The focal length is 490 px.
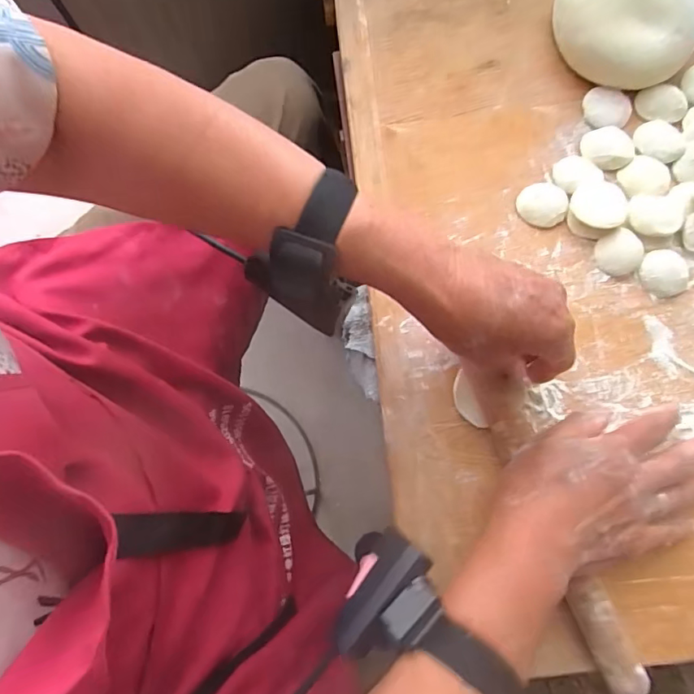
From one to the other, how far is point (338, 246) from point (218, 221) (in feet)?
0.210

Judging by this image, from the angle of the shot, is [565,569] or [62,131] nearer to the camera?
[62,131]

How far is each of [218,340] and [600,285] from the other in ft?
1.070

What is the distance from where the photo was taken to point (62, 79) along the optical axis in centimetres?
21.3

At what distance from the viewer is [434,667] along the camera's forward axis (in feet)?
0.802

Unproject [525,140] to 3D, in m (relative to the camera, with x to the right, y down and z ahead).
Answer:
(0.153, -0.176, 0.422)

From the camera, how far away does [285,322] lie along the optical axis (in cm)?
88.5

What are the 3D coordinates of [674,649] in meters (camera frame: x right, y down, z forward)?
(0.229, 0.212, 0.346)

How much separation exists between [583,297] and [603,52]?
20.5cm

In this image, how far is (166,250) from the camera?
40.6 centimetres

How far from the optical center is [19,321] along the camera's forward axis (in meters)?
0.352

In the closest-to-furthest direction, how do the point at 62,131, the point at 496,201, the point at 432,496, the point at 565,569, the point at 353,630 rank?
the point at 62,131, the point at 353,630, the point at 565,569, the point at 432,496, the point at 496,201

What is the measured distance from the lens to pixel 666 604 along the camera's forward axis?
350 mm

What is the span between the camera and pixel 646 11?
39.0 cm

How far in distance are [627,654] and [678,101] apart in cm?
43.8

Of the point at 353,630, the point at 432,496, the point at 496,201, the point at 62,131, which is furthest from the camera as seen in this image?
the point at 496,201

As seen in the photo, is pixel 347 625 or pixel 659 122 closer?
pixel 347 625

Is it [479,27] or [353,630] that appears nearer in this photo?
[353,630]

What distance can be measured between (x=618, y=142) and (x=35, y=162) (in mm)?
424

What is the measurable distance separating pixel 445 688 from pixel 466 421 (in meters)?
0.182

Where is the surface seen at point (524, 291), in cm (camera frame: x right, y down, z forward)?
(10.3, -3.2, 28.7)

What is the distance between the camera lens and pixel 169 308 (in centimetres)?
40.7

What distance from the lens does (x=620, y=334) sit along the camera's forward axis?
391 millimetres
